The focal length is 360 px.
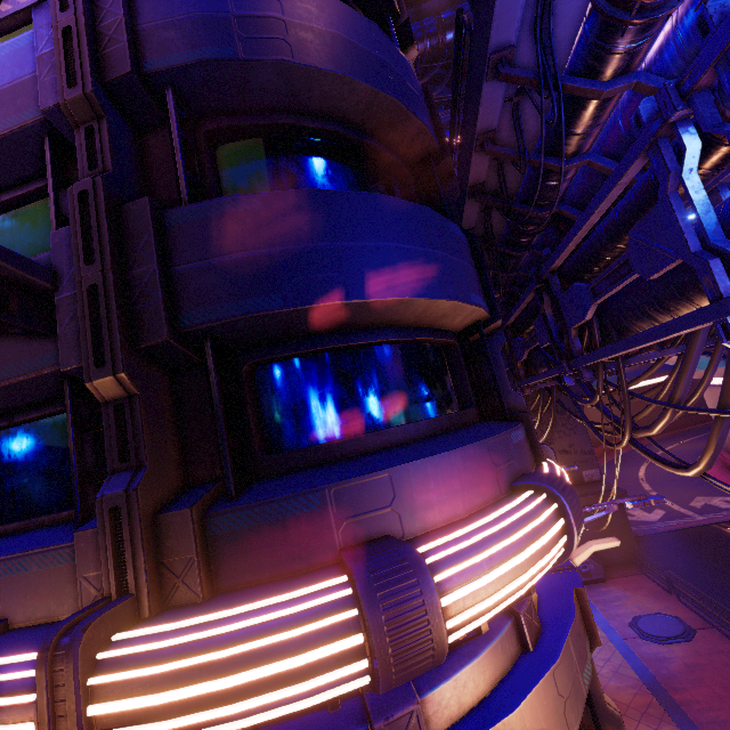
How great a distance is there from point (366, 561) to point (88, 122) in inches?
202

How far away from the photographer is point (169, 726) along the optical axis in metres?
2.30

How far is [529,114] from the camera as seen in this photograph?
6.46 meters

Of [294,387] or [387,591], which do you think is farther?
[294,387]

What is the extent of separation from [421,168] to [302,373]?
4.41m

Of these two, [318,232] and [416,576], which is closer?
[416,576]

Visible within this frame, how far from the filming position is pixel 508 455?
436 centimetres

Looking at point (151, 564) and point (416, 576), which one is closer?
point (416, 576)

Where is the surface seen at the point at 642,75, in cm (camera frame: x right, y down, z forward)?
(363, -378, 477)

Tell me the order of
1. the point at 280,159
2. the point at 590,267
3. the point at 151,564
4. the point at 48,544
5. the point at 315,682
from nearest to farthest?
the point at 315,682, the point at 151,564, the point at 48,544, the point at 280,159, the point at 590,267

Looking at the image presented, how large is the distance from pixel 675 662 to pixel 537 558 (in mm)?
16422

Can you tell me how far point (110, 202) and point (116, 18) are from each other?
2273 mm

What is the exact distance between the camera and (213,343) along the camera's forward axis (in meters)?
3.67

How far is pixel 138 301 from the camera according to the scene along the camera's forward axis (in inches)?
136

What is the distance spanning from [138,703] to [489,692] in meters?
3.14

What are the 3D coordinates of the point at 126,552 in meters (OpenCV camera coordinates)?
(-1.93, 1.52, 2.96)

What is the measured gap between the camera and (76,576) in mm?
3205

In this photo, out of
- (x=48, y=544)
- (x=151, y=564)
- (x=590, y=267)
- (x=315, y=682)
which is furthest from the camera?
(x=590, y=267)

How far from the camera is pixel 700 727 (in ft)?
34.9

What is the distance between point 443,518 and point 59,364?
4.14 metres

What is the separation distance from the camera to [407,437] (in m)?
4.19

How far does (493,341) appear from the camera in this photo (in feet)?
20.5

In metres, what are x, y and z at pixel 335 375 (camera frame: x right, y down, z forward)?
(-0.34, 0.13, 4.27)
